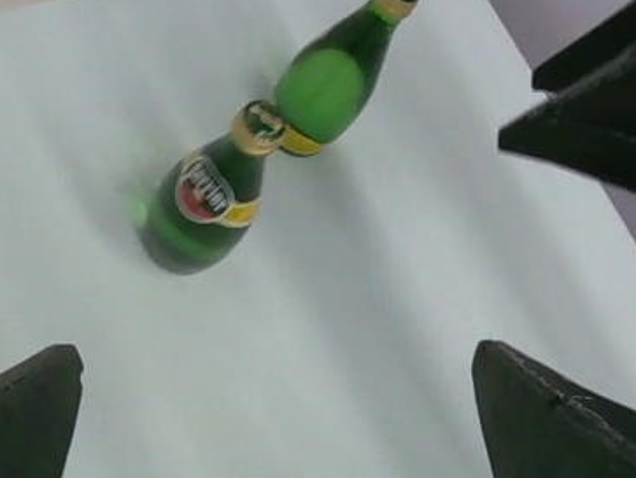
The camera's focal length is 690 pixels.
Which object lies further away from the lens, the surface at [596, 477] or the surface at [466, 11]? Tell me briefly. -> Farther: the surface at [466, 11]
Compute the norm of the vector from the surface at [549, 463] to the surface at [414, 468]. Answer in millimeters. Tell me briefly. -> About 450 mm, straight-line.
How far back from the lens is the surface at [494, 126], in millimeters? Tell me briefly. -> Looks like 706 mm.
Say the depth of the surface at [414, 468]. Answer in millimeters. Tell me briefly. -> Roughly 533 mm.
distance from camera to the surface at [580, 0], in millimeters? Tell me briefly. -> 750 mm or so.
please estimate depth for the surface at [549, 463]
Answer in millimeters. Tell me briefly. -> 108 mm or so.
